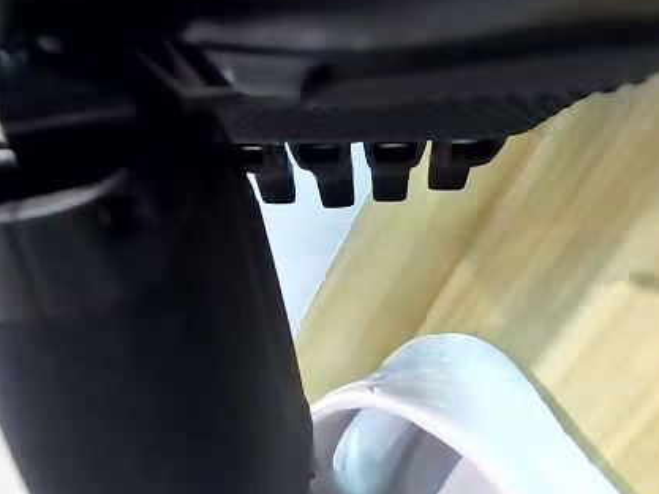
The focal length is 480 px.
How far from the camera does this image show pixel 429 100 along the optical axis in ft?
0.21

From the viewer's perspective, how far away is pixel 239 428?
6.3 cm

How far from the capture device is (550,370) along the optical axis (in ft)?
0.52

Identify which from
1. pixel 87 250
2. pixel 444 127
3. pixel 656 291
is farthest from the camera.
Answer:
pixel 656 291

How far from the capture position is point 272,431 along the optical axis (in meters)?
0.07

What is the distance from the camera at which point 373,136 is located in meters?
0.07

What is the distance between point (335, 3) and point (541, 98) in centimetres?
3.1

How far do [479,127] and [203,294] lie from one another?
4.6cm

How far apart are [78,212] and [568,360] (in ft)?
0.51

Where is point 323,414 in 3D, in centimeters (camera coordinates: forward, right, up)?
(16.4, -0.2, -5.9)

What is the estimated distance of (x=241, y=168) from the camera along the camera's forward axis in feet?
0.23

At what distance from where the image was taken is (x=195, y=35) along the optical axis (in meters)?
0.05

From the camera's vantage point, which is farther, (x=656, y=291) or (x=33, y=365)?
(x=656, y=291)

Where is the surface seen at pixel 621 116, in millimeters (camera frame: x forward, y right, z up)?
(189, 117, 52)

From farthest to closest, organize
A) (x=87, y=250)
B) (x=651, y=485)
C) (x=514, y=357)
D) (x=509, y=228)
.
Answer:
(x=509, y=228) > (x=514, y=357) > (x=651, y=485) > (x=87, y=250)

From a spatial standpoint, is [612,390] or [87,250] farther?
[612,390]

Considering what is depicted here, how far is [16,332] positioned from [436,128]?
60 millimetres

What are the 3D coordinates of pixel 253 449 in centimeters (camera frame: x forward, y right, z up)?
(6.5, -1.1, -2.8)

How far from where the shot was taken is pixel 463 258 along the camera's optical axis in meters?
0.27

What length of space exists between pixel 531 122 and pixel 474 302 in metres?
0.18

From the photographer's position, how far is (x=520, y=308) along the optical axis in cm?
19.8
